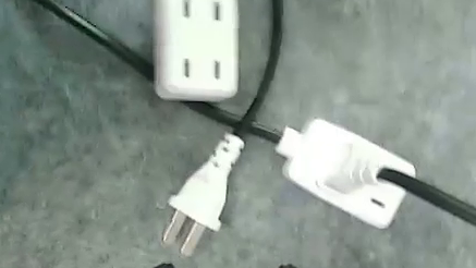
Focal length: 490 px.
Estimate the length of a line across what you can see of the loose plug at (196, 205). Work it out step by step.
Actual size ≈ 4.8 cm
Edges: (182, 254), (212, 153)
Apparent size = sqrt((212 - 182)^2 + (254 - 153)^2) = 105 px
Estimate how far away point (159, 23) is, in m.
0.191
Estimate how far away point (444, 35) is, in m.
0.220
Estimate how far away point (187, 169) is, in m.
0.214
